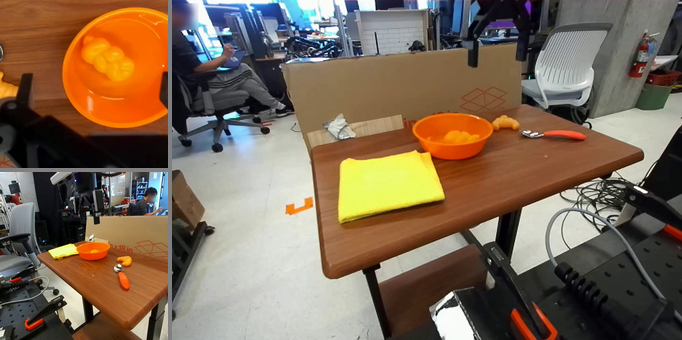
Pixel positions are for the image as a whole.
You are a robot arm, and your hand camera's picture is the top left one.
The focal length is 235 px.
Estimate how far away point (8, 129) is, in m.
0.110
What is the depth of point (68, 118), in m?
0.365
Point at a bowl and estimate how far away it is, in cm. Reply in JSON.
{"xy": [151, 58], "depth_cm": 32.8}
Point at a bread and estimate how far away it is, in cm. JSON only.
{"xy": [108, 60], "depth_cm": 31.3}
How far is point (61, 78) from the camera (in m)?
0.341
